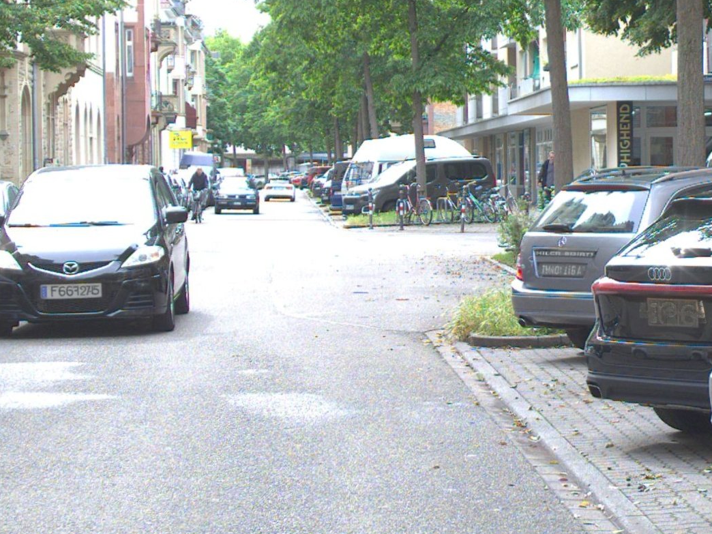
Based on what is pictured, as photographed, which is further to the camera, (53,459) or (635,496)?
(53,459)

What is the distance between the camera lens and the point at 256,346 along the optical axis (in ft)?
65.7

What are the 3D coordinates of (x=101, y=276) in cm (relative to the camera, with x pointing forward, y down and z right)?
(2171, 9, -235)

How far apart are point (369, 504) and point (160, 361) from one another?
8.30 metres

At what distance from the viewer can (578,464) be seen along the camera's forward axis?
1203 cm

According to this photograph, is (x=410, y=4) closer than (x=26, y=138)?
No

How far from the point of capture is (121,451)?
42.4 ft

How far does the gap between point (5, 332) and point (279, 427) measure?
9376 millimetres

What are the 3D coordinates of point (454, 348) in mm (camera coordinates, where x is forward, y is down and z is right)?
(19582, 680, 826)

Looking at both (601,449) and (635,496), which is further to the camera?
(601,449)

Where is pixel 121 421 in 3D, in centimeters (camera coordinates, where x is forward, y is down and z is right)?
(1433, 93, -143)

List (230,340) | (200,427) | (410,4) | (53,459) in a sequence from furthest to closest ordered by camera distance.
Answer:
(410,4) > (230,340) > (200,427) > (53,459)

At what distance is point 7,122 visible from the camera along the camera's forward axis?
6049 cm

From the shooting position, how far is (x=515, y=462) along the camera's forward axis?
12237 mm

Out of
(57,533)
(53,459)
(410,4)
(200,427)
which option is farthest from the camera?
(410,4)

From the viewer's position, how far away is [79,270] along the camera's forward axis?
860 inches

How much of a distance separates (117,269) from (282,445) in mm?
8862

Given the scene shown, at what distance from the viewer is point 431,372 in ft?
56.5

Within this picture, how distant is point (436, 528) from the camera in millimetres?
10092

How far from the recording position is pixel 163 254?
22.1 m

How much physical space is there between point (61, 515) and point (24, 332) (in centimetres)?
1193

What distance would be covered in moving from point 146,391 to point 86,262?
222 inches

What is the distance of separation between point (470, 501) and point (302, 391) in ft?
17.4
